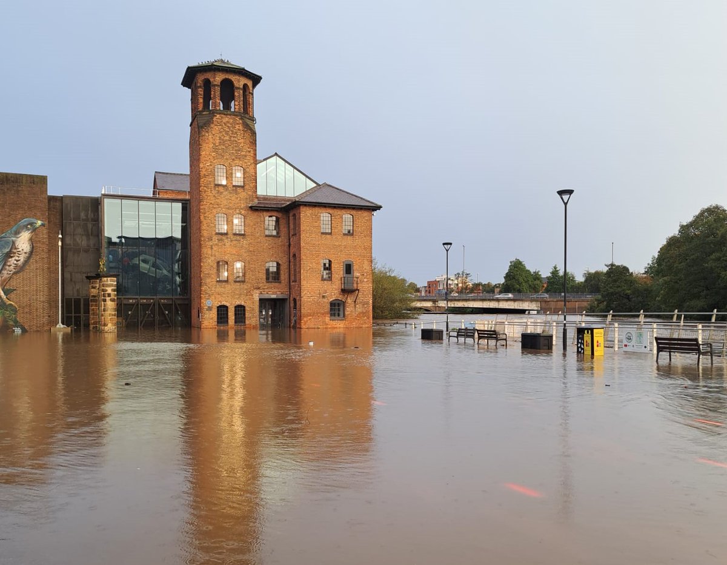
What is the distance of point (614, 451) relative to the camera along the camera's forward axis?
23.2ft

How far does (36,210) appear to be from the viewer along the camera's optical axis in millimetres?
40312

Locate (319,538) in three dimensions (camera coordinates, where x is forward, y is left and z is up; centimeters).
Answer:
(450, 35, -203)

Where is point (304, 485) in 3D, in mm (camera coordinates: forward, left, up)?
(5742, 597, -2056)

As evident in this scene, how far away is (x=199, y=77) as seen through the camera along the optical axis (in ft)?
139

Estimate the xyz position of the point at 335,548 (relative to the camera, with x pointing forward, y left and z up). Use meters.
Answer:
(4.34, 0.21, -2.03)

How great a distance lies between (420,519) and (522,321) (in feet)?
79.7

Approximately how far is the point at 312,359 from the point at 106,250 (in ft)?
101

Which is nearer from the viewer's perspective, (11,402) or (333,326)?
(11,402)

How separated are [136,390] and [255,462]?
6.35 metres

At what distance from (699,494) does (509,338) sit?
2237cm

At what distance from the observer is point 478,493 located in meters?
5.55

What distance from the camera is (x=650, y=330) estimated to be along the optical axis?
19.9 meters

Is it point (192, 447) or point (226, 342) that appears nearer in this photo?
point (192, 447)

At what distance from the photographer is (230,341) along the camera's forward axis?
27500mm

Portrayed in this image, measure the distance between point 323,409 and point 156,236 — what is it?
38478mm

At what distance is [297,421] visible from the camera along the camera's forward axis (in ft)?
29.0

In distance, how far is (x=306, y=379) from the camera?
13.4 m

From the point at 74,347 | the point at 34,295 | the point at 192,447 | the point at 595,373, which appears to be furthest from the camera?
the point at 34,295

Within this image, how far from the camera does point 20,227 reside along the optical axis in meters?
39.8

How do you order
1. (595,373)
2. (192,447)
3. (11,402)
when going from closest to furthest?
(192,447)
(11,402)
(595,373)

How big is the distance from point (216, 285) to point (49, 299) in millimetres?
12003

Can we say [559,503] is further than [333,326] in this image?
No
